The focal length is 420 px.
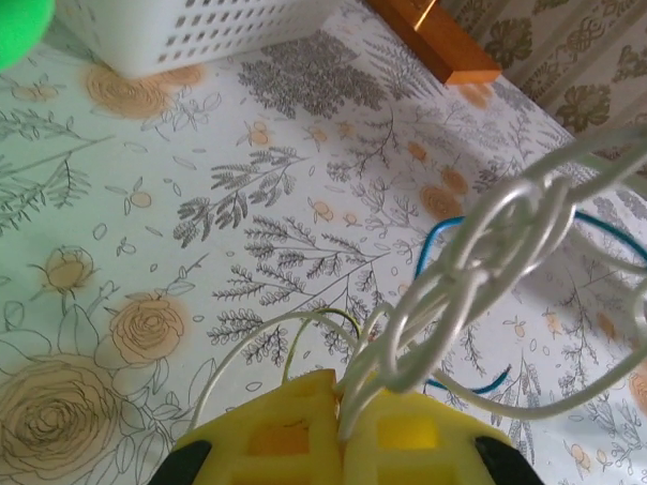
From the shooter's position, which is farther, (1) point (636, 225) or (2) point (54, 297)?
(1) point (636, 225)

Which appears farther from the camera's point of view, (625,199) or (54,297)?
(625,199)

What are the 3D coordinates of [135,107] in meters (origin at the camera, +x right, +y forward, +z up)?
(-0.103, 0.230, 0.074)

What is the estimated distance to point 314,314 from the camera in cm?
20.3

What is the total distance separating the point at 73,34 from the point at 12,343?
0.603 ft

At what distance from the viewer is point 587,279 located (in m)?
0.345

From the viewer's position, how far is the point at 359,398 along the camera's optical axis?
7.2 centimetres

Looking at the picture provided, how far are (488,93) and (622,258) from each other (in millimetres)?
234

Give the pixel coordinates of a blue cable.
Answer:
(433, 235)

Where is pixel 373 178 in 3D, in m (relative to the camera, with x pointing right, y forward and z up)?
(0.035, 0.289, 0.045)

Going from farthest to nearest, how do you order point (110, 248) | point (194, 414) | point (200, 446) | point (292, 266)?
point (292, 266)
point (110, 248)
point (194, 414)
point (200, 446)

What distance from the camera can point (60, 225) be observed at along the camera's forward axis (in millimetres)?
175

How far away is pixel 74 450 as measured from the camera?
13.6 cm

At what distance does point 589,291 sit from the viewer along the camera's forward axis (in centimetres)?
33.4

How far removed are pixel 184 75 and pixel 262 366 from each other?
0.622 ft

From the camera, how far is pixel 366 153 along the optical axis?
0.303m

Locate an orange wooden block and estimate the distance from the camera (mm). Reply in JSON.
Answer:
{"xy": [427, 32], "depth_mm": 461}

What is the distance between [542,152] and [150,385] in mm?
460

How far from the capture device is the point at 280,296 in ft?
0.665
